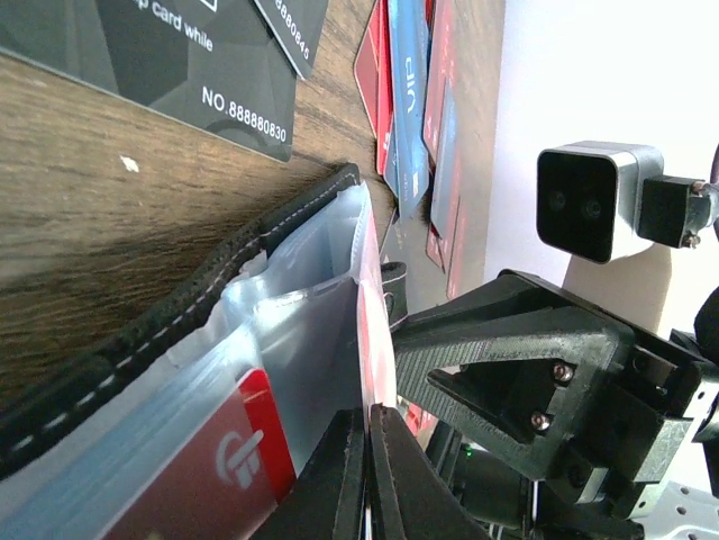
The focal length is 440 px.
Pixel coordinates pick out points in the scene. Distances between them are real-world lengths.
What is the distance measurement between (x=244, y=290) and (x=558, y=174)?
0.148 meters

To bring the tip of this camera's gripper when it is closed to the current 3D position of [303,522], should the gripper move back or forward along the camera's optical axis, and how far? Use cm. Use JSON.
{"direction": "back", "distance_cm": 4.2}

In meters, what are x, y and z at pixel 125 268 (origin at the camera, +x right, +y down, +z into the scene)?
(-0.034, -0.001, 0.061)

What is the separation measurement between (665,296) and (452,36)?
0.635ft

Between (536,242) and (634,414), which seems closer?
(634,414)

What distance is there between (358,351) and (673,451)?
0.130 meters

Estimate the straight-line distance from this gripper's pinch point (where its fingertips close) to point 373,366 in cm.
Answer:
1.5

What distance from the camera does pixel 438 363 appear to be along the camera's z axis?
147mm

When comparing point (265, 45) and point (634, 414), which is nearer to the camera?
point (265, 45)

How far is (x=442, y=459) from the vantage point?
0.396 m

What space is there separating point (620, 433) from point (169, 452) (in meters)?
0.159

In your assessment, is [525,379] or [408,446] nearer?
[408,446]

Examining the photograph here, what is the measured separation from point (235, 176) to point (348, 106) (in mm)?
60

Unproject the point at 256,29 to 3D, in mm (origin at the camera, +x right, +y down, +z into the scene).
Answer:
(-20, -47, 83)

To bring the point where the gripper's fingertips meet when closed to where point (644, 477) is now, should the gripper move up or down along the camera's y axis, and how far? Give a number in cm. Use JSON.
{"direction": "down", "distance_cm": 3.5}

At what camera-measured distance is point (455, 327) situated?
16.5 cm

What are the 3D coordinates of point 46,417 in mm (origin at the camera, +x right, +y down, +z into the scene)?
(-33, 15, 46)

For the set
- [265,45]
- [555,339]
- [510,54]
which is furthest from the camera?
[510,54]

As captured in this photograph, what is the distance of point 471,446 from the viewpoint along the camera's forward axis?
1.428 ft

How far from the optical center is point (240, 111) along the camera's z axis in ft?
0.267

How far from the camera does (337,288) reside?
0.089 metres

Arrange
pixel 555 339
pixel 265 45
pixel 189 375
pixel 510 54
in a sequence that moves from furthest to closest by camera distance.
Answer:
pixel 510 54 → pixel 555 339 → pixel 265 45 → pixel 189 375

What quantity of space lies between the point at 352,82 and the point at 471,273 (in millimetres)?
383

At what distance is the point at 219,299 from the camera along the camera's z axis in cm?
7.3

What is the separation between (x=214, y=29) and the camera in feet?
0.238

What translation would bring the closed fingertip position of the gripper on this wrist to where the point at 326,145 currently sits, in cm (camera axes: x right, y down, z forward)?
(-1.1, -6.9, 2.4)

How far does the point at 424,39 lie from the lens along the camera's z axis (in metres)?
0.194
